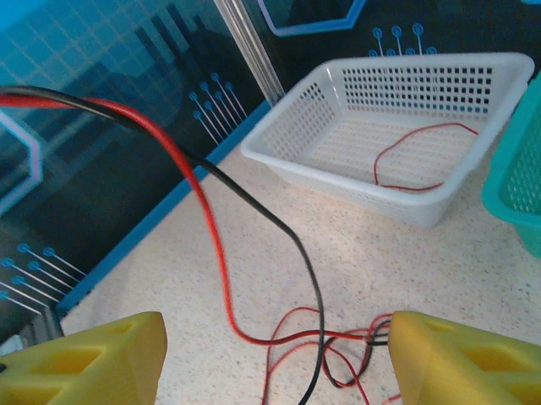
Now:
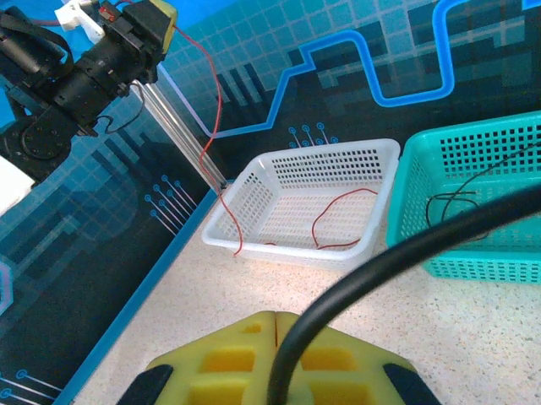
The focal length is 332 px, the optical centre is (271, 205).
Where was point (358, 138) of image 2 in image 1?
[470, 50]
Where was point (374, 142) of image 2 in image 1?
[494, 56]
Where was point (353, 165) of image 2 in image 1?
[451, 89]
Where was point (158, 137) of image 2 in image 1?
[214, 24]
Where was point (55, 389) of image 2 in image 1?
[79, 272]
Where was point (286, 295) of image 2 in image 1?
[325, 234]
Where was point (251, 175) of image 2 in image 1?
[313, 85]
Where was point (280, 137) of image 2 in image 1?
[359, 41]
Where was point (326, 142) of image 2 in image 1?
[420, 53]
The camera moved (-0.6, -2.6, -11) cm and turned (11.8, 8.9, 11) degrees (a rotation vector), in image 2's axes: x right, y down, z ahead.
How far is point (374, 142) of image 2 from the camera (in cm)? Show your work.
Match in image 1: (494, 56)
Lens distortion: small
With the camera's turn undone = (494, 56) rotated by (-11.8, -8.9, -11) degrees = (392, 111)
Disparity in y = 111 - 142 = -31 px
Pixels from centre = 111 - 205 = -94 px
Depth = (focal length * move down - pixels from centre * move ahead) / disparity = (332 * (-2.6) - (-94) * (-11)) / (-31) = (-863.2 - 1034) / (-31) = -1897.2 / (-31) = 61.2 cm
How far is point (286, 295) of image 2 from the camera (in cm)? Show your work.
Match in image 1: (325, 234)
Lens distortion: small
With the camera's turn undone = (325, 234) rotated by (-11.8, -8.9, -11) degrees = (285, 298)
Disparity in y = 298 - 295 = 3 px, too small to triangulate
Depth by eye ≈ 59.2 cm
